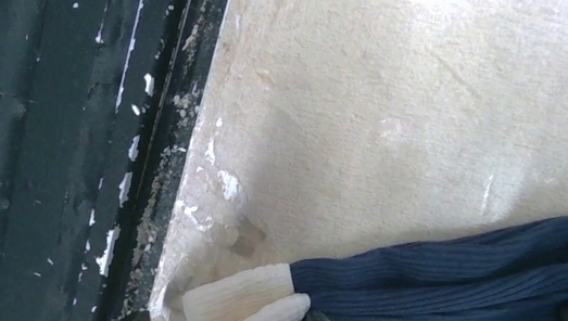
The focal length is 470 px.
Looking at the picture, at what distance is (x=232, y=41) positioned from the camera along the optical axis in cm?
14.6

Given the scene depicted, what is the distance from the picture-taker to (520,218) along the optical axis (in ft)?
0.476

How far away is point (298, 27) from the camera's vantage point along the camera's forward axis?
144 mm

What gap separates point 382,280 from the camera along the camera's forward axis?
0.464 ft

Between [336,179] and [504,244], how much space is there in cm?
5.1

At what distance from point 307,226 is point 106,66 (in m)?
0.081

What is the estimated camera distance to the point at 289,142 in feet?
0.485

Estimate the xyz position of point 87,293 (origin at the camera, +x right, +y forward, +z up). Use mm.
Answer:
(-69, 155, -46)

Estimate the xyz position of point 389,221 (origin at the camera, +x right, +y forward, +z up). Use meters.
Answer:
(0.032, 0.148, -0.019)

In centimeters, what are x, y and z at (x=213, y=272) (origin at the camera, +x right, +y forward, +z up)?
(-2.4, 15.4, -3.8)

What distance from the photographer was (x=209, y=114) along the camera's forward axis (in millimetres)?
149

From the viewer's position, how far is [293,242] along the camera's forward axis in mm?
151

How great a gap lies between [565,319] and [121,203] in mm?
136

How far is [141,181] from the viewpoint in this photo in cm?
15.2

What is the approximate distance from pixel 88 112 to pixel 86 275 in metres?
0.056

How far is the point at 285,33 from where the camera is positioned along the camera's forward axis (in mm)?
145

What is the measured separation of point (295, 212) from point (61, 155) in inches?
3.12
